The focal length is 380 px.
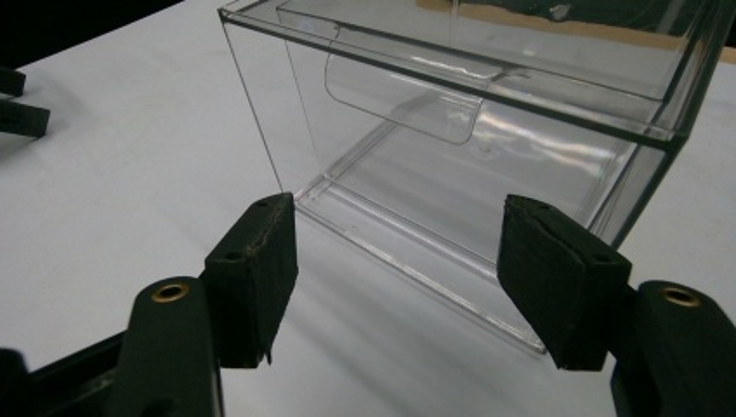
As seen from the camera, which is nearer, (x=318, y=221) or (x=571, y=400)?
(x=571, y=400)

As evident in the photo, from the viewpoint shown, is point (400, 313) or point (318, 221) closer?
point (400, 313)

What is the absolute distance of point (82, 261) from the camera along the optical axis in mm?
216

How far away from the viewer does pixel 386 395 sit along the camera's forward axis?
6.08 inches

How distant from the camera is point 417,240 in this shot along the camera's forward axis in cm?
20.7

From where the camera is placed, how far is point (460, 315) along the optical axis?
0.175m

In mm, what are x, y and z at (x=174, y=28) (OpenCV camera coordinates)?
(-226, -210, 438)

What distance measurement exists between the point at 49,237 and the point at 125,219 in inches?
1.81

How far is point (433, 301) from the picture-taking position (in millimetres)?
181

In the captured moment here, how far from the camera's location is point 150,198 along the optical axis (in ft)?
0.806

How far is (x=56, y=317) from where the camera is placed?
19.3cm

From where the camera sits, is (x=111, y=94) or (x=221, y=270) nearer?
(x=221, y=270)

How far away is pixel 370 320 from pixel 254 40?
5.09 inches

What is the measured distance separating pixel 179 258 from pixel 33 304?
0.252ft

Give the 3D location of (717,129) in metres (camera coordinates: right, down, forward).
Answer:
(0.228, -0.051, 0.244)

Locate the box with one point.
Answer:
[417, 165]

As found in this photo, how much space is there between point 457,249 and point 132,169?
23.2 centimetres

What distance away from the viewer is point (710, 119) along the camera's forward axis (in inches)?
9.88
